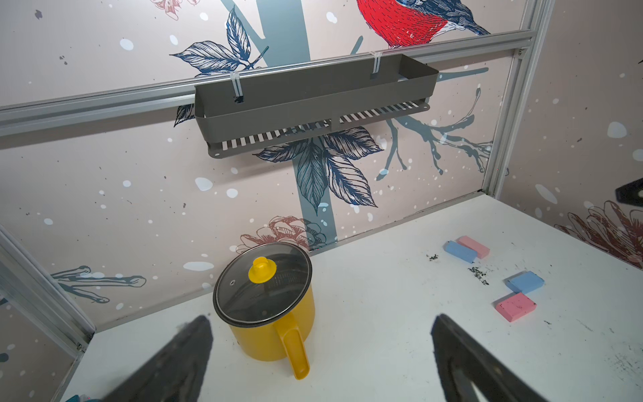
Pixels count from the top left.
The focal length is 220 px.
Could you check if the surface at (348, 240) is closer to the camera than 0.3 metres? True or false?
False.
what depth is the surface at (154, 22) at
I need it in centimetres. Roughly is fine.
Somewhere near 37 centimetres.
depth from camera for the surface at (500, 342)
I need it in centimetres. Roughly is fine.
Roughly 38 centimetres.
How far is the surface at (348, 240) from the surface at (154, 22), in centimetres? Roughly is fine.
It's about 59 centimetres.
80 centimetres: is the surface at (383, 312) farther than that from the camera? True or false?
False.
